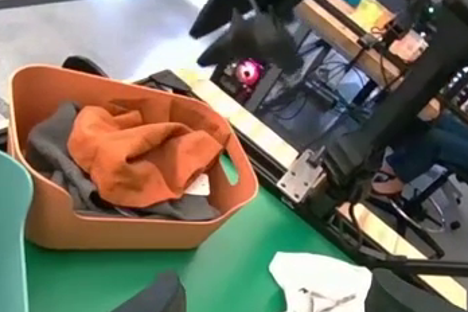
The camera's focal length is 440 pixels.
How far must the fingertips go to be at the dark grey towel at (55, 141)? A rough figure will do.
Answer:
My estimate: 43 cm.
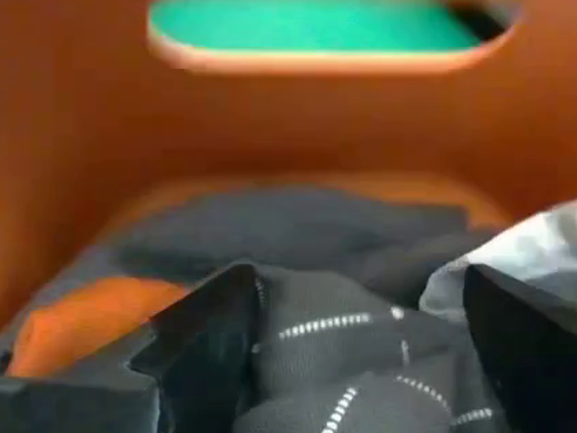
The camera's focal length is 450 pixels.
How far must the fingertips go to be at the pale checked cloth at (562, 253)? A rough figure will do.
Answer:
My estimate: 5 cm.
